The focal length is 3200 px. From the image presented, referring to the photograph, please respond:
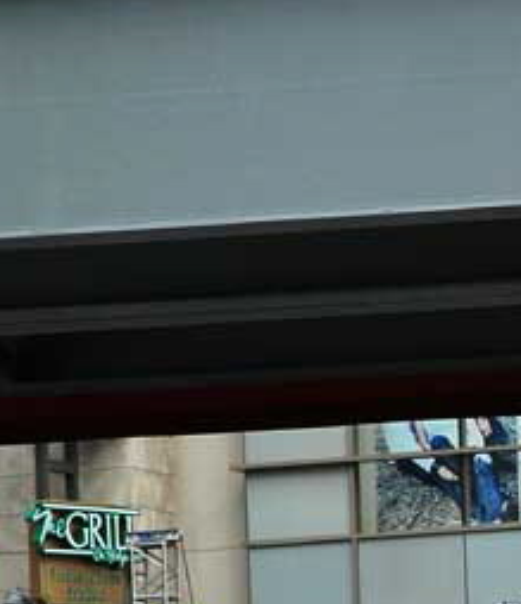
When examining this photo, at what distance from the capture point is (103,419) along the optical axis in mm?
19035

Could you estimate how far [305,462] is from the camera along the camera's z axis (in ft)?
175

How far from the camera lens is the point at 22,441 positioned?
20332 millimetres

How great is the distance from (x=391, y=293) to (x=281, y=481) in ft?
127

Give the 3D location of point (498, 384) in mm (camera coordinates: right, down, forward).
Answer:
(1317, 454, 17709)

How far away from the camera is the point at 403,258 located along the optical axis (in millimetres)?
15208

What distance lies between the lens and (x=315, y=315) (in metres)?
15.4

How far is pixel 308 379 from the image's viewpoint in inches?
699

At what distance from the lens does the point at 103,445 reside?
177 feet

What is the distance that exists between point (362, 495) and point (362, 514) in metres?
0.32

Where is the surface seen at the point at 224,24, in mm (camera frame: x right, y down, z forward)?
(-151, -1177, 13688)

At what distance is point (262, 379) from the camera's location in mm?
17680

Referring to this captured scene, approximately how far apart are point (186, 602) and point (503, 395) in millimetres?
36011

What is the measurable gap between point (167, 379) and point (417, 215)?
4437 mm

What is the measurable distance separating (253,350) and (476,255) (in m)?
2.55

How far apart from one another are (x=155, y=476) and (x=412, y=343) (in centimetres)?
3725

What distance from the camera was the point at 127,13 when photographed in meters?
13.8

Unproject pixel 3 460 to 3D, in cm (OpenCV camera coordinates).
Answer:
(-429, 264, 5363)
